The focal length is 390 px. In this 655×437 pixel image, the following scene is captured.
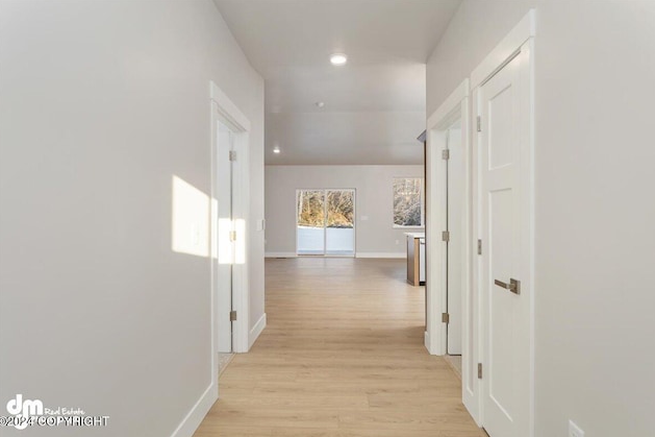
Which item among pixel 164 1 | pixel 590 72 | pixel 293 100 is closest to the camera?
pixel 590 72

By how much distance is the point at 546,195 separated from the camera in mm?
1548

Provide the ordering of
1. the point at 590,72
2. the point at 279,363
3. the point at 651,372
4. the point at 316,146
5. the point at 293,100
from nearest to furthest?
the point at 651,372 → the point at 590,72 → the point at 279,363 → the point at 293,100 → the point at 316,146

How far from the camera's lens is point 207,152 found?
247 cm

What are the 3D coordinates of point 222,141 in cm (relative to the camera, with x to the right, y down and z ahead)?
(-92, -67, 343)

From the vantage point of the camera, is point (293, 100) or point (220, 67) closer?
point (220, 67)

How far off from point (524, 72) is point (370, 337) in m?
2.96

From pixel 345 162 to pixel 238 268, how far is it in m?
7.76

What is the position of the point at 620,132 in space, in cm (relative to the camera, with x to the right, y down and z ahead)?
(84, -25, 113)

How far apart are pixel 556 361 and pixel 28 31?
2012 millimetres

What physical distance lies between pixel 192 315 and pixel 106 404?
2.77 feet

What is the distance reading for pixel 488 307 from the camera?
2196 mm

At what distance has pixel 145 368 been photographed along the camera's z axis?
1.69 m

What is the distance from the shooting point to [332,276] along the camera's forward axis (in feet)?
25.9

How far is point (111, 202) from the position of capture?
142 cm

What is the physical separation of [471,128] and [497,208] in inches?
25.0

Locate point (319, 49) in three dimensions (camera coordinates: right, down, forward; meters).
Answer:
(-0.07, -1.46, 3.40)

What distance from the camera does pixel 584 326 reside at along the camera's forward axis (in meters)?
1.31

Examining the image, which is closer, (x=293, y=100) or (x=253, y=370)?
(x=253, y=370)

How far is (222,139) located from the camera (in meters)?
3.43

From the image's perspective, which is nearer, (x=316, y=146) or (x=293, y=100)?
(x=293, y=100)

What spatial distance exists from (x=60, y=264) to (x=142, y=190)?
0.54 metres

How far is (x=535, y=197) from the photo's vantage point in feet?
5.35
